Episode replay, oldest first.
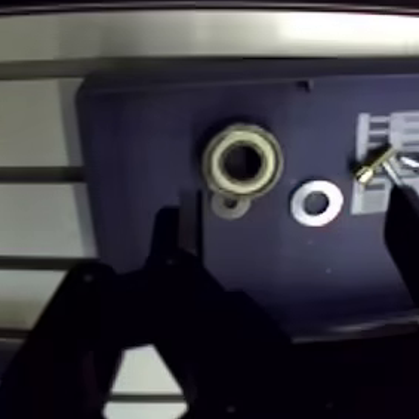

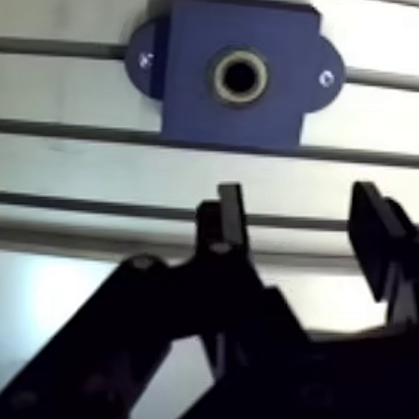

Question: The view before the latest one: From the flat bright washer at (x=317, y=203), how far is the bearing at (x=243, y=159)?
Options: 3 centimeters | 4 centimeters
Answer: 4 centimeters

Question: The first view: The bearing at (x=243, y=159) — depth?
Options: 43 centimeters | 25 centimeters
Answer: 25 centimeters

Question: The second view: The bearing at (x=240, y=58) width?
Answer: 3 centimeters

